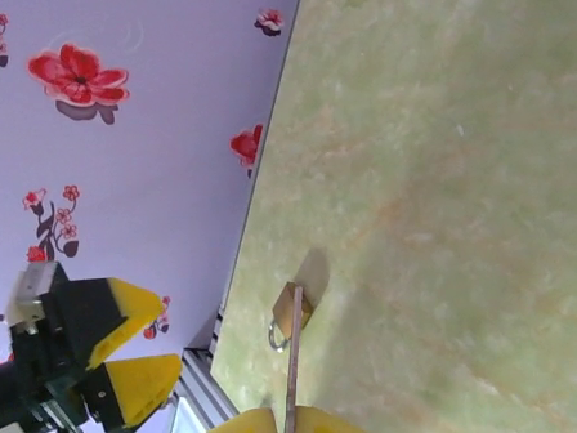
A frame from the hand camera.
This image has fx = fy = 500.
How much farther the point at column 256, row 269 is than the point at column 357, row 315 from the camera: 16.7cm.
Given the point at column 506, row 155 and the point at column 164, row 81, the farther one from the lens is the point at column 164, row 81.
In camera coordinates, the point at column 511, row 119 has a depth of 35.0cm.
